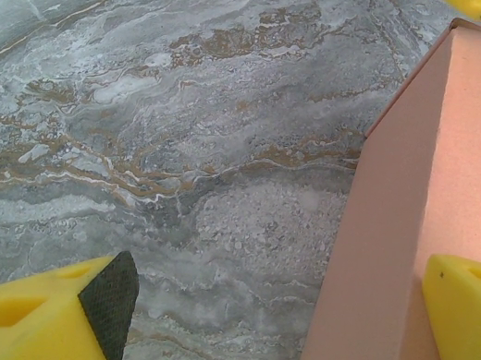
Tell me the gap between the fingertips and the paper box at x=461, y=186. The fingertips are 2.4 inches from the paper box at x=461, y=186.
